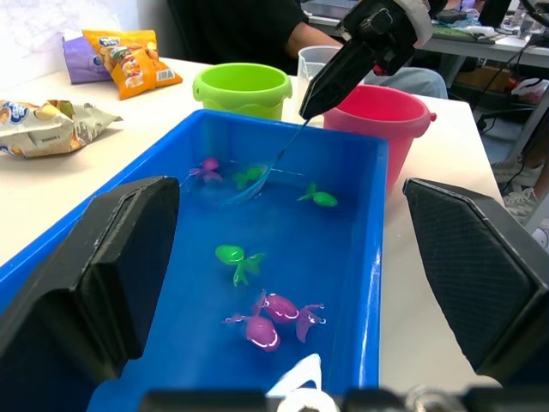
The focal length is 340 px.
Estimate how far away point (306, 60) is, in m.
0.471
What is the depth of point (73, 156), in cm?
41.5
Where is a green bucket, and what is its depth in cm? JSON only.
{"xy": [233, 83], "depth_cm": 43.8}
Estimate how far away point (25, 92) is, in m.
0.585
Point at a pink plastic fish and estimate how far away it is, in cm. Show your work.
Location: (204, 172)
Endpoints: (190, 174), (216, 168)
Span in pixels = sqrt((216 - 190)^2 + (174 - 168)^2) = 27 px
Actual span ≈ 2.9 cm
Distance = focal length * actual span / span in pixels = 340 * 2.9 / 27 = 36.5 cm
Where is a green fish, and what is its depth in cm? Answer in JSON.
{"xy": [232, 255], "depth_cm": 25.8}
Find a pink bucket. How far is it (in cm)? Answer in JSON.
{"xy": [386, 113], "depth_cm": 38.9}
